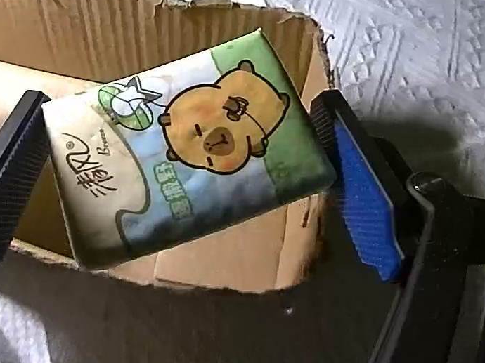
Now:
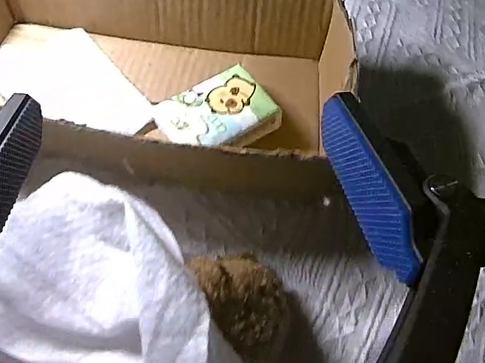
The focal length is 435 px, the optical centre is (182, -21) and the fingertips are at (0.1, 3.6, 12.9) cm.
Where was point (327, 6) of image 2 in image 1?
[305, 45]
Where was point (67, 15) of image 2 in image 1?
out of view
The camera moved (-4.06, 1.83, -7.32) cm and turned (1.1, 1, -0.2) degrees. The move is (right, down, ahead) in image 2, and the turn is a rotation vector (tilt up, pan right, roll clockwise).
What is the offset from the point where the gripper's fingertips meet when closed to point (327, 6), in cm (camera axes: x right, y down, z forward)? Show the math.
Match in image 1: (305, 45)
Lens distortion: small
With the camera's turn undone = (305, 45) rotated by (-1.1, -1, 0.2) degrees = (297, 54)
Disparity in y = 54 - 6 = 48 px
Pixels from centre = 54 - (-21) = 75 px
Depth = (focal length · move down - pixels from centre · move ahead) / disparity = (435 · 1.83 - 75 · (-7.32)) / 48 = (796.05 - (-549)) / 48 = 1345.05 / 48 = 28.0 cm
Right of the camera ≈ 9.7 cm
Down from the camera ≈ 1.8 cm
From the fingertips = (right, down, depth) - fingertips = (9.7, 1.8, 28.0) - (0.1, 3.6, 12.9) = (9.6, -1.8, 15.1) cm
Would the fingertips close on that exact spot? no
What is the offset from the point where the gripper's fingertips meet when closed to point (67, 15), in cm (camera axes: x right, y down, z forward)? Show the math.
Match in image 1: out of view, so can't triangulate
Depth by eye ≈ 33.7 cm
Right of the camera ≈ -9.1 cm
Down from the camera ≈ 2.9 cm
From the fingertips = (right, down, depth) - fingertips = (-9.1, 2.9, 33.7) - (0.1, 3.6, 12.9) = (-9.2, -0.7, 20.8) cm
Would the fingertips close on that exact spot? no
